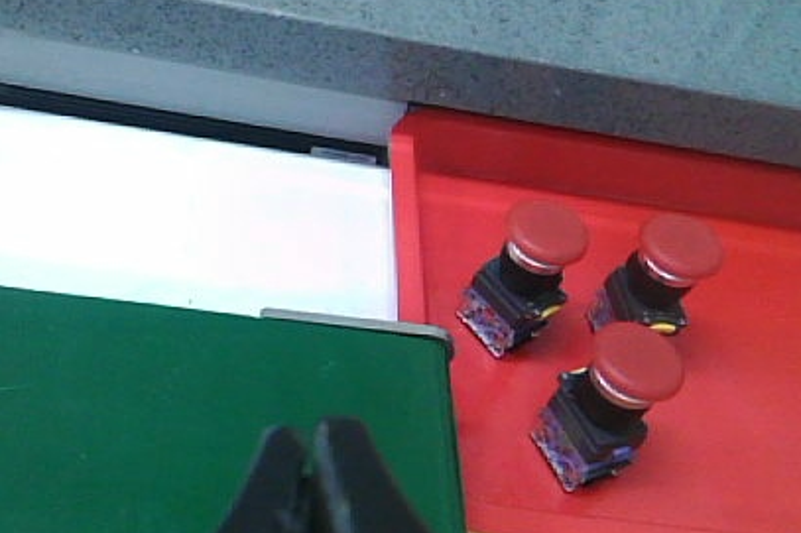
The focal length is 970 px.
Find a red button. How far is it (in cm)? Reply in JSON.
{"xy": [542, 229], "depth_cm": 43.0}
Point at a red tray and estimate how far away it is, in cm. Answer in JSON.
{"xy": [792, 455], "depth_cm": 46.5}
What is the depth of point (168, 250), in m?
0.482
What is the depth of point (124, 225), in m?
0.489
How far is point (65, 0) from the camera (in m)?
0.473
